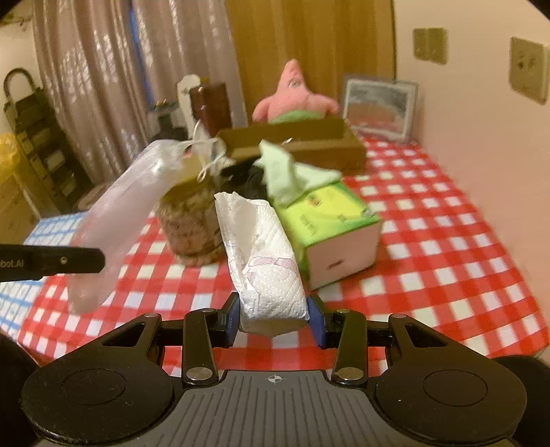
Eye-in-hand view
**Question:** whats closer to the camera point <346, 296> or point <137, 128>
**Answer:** Point <346, 296>

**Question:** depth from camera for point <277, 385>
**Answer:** 58 mm

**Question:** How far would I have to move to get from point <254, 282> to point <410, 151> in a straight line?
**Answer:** 603 mm

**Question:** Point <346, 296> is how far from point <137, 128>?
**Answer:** 1920 mm

